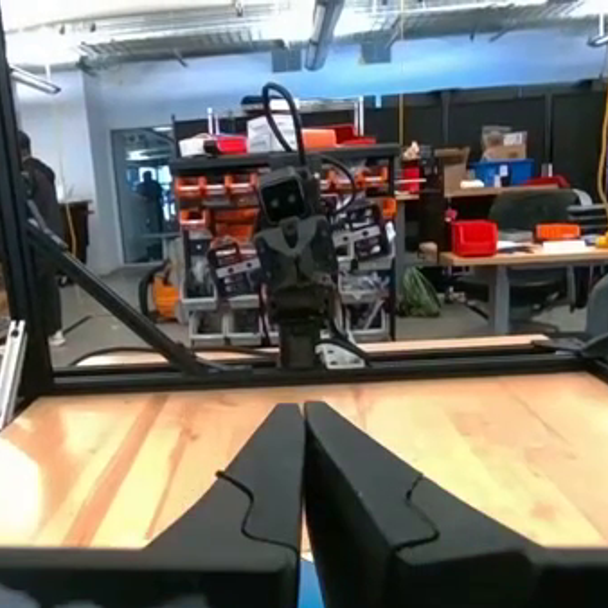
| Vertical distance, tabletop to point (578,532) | 0.0 centimetres |
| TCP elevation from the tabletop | 22.8 centimetres |
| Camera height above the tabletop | 27.5 centimetres |
